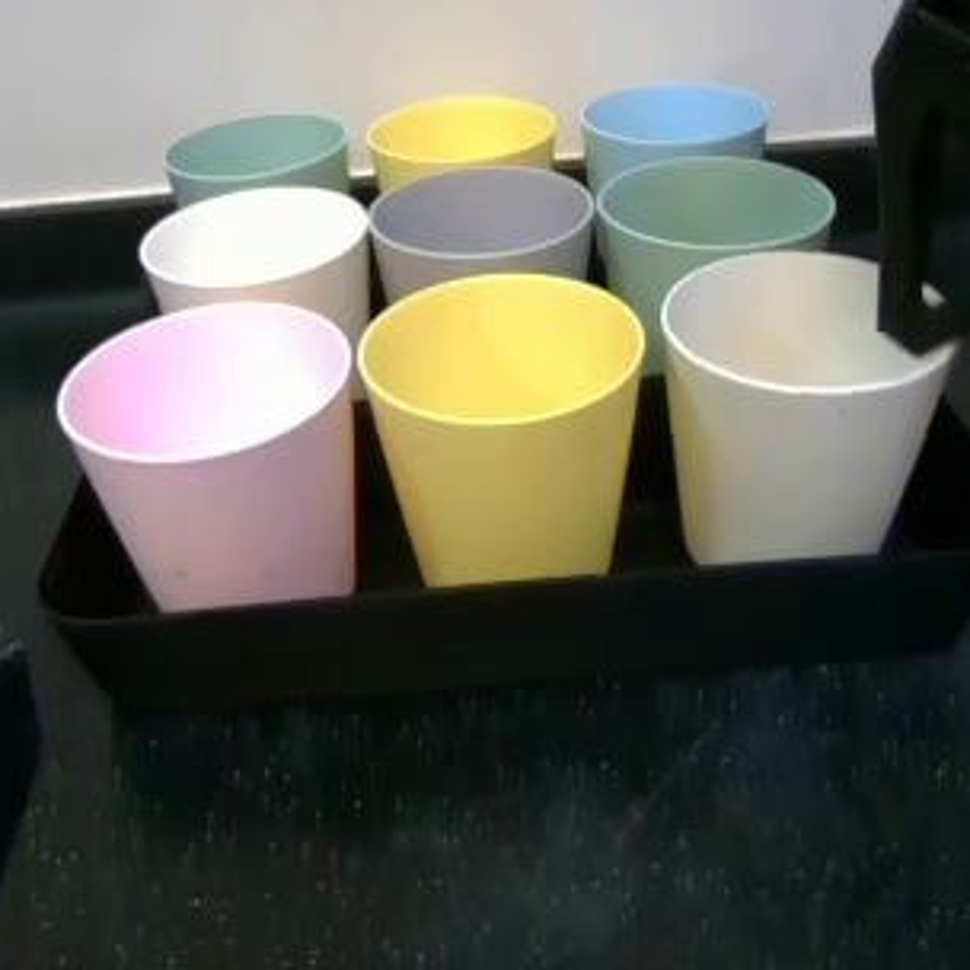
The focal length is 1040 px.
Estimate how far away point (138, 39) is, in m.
0.45
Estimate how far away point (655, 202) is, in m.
0.37
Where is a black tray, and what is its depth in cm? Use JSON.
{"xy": [655, 617], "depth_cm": 27.2}
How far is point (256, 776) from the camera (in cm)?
26.7
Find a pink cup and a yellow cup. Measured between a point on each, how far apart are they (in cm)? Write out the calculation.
Pink cup: pixel (208, 400), depth ≈ 30.1 cm
Yellow cup: pixel (505, 352), depth ≈ 30.3 cm
Gap across the image ≈ 8.8 cm
Depth gap = 30.3 − 30.1 = 0.2 cm
Straight-line distance = √(gap across the image² + depth gap²) = √(8.8² + 0.2²) = 8.8 cm
